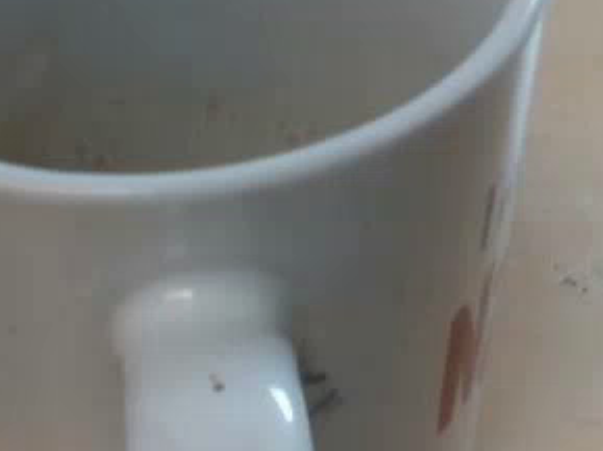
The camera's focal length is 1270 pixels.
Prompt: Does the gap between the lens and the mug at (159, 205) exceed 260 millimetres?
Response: no

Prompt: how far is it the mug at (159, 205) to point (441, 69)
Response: Between the mug at (159, 205) and point (441, 69), the distance is 59 millimetres.

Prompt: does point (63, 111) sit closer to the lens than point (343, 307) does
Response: no

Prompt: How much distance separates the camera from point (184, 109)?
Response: Point (184, 109) sits 199 millimetres from the camera.

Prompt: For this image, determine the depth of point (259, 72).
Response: Point (259, 72) is at a depth of 194 millimetres.

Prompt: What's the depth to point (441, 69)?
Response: Point (441, 69) is at a depth of 166 millimetres.

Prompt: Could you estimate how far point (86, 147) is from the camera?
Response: Point (86, 147) has a depth from the camera of 196 millimetres.

